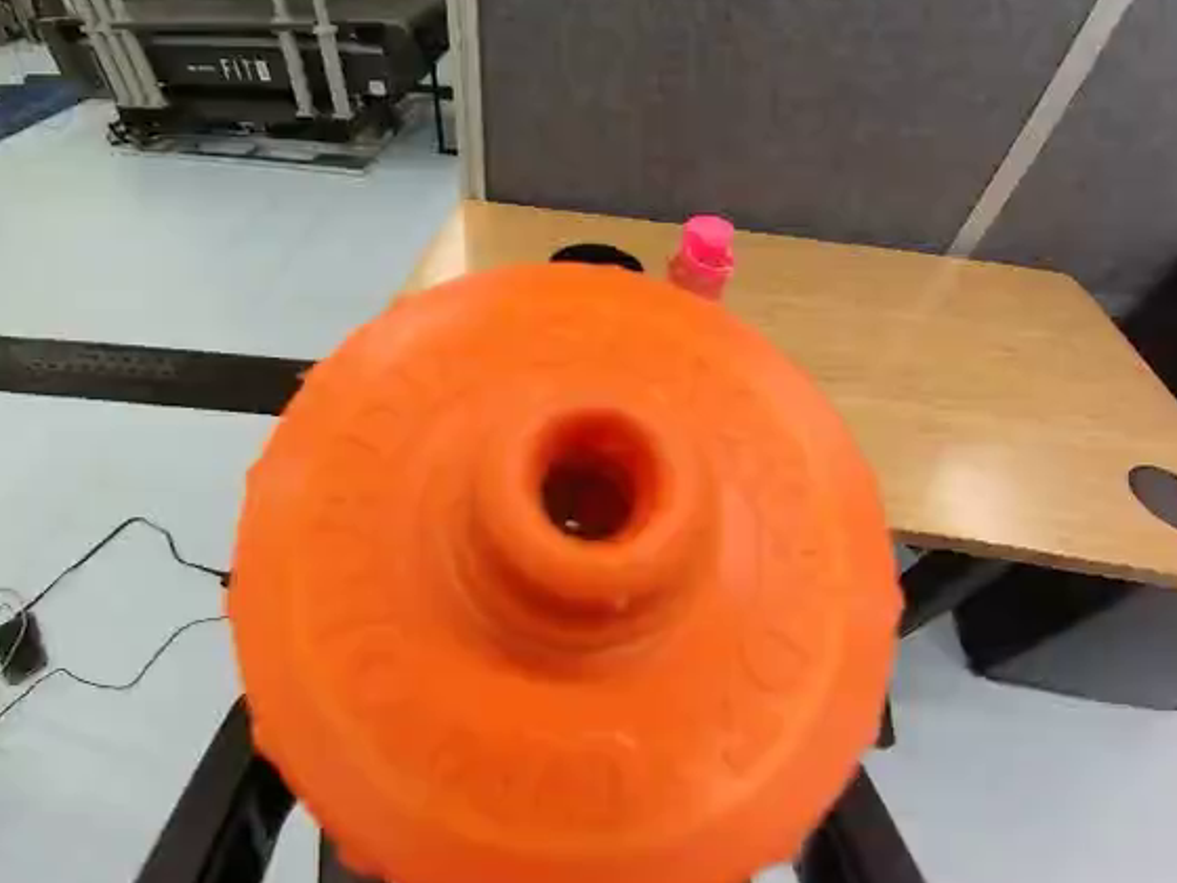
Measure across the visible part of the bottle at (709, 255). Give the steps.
True size: about 5.9 cm
Edges: (679, 244), (732, 264)
Size in pixels = sqrt((732 - 679)^2 + (264 - 244)^2) = 57 px
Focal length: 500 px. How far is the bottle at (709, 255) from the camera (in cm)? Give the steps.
Depth = focal length * true size / size in pixels = 500 * 5.9 / 57 = 51.8 cm
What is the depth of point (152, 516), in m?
1.341
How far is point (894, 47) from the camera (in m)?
0.689
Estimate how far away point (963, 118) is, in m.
0.732
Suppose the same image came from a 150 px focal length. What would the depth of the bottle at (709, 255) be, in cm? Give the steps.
Depth = focal length * true size / size in pixels = 150 * 5.9 / 57 = 15.5 cm
